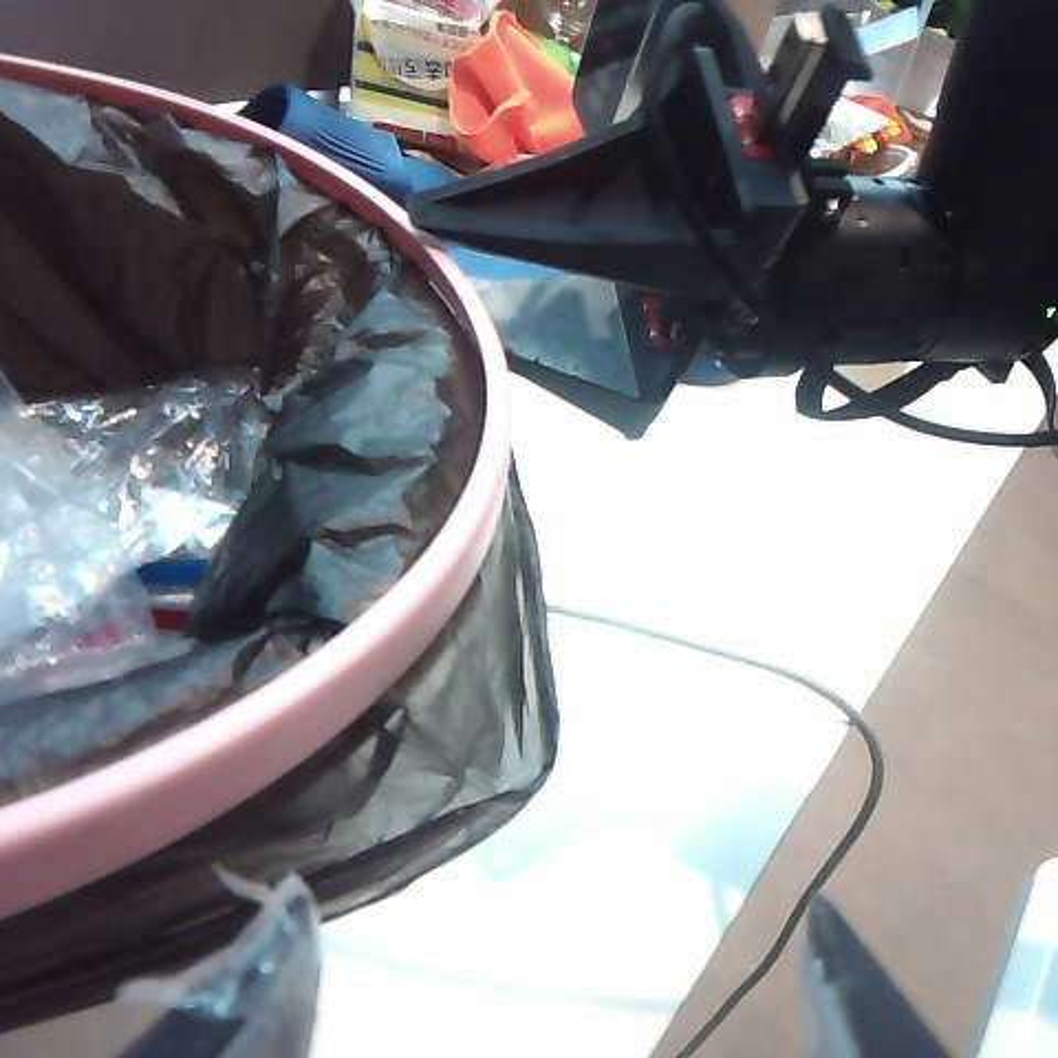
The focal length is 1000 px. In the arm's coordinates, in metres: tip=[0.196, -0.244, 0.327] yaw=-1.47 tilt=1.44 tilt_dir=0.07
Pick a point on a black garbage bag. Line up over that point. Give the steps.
Black garbage bag: pixel (117, 247)
Going straight down, the gripper lands: below the picture
Offset right in the picture ~ -0.118 m
Offset up in the picture ~ 0.181 m
Picture right, in the arm's axes = (cos(yaw), sin(yaw)) = (cos(-1.47), sin(-1.47)) = (0.101, -0.995)
Picture up, in the arm's axes = (-sin(yaw), cos(yaw)) = (0.995, 0.101)
Move = offset right * picture right + offset up * picture up = -0.118 * (0.101, -0.995) + 0.181 * (0.995, 0.101) = (0.168, 0.136) m
Goal = tip + move = (0.196, -0.244) + (0.168, 0.136) = (0.364, -0.108) m
Distance to move = sqrt(0.168**2 + 0.136**2) = 0.216 m
Lined up before moving (within 0.02 m)? 0.216 >= 0.02, so no
